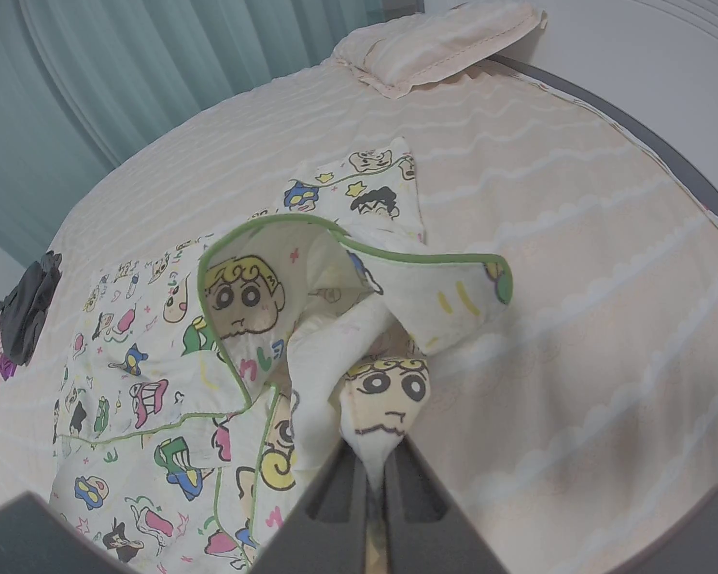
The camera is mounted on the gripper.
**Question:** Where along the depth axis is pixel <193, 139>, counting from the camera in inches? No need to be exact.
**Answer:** 23 inches

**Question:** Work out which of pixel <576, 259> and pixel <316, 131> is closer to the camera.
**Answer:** pixel <576, 259>

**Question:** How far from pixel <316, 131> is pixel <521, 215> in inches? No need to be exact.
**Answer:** 13 inches

